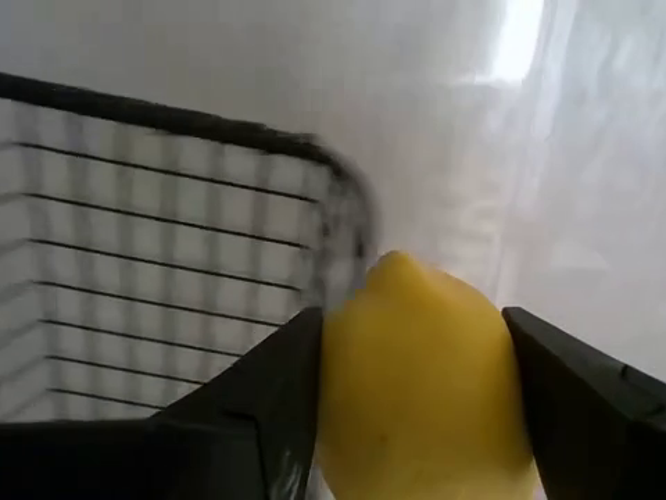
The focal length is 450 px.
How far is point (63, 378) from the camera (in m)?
0.316
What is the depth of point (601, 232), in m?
0.261
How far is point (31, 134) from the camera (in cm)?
24.8
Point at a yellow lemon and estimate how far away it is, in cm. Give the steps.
Pixel: (418, 374)
Opposite edges: (321, 375), (518, 375)
Apparent size = 518 - 321 = 197 px
Physical size ~ 4.0 cm
Distance = focal length * physical size / apparent size = 450 * 4.0 / 197 = 9.1 cm
